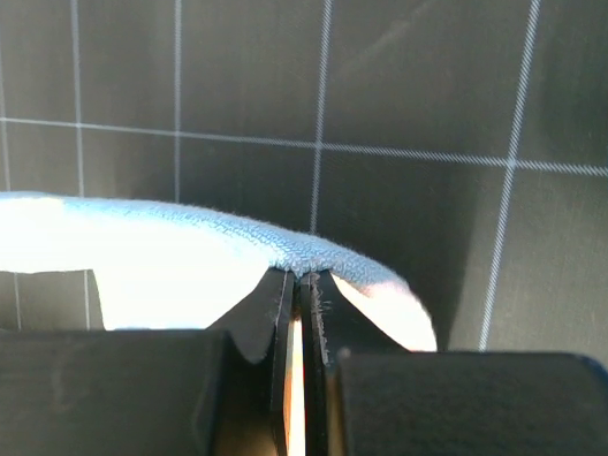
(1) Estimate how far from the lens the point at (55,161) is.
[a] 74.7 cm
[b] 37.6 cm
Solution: [b] 37.6 cm
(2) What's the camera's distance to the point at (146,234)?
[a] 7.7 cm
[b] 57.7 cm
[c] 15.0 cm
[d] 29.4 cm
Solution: [c] 15.0 cm
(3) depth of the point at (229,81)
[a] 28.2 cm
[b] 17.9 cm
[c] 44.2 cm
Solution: [a] 28.2 cm
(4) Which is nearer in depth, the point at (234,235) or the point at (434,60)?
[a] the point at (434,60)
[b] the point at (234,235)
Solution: [b] the point at (234,235)
